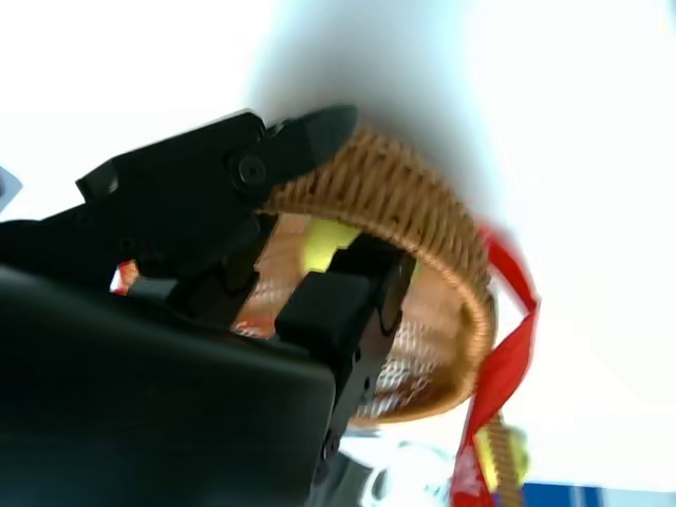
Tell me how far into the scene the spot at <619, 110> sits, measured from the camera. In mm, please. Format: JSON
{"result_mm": 183}

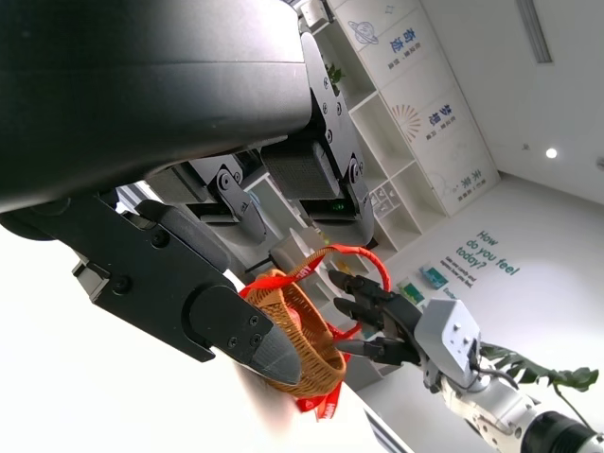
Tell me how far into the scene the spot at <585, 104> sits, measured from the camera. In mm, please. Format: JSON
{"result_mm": 2531}

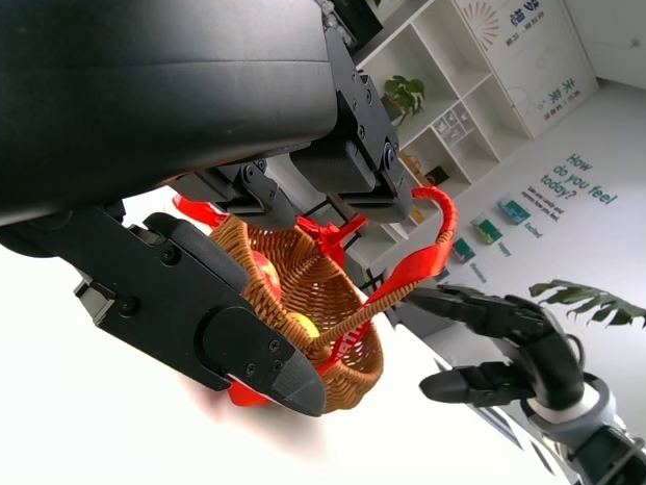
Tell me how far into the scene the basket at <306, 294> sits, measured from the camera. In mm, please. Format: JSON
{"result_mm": 430}

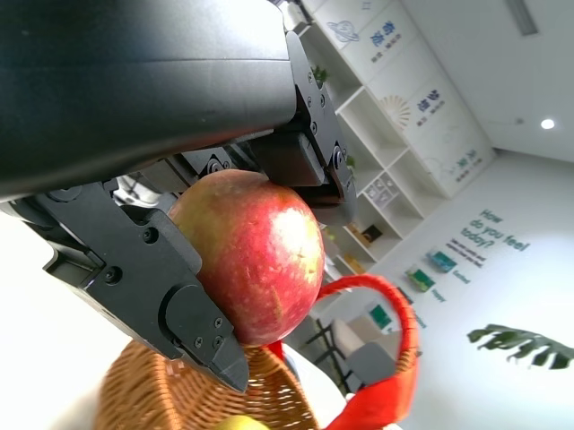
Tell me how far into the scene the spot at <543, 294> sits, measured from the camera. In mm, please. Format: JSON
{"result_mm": 2607}

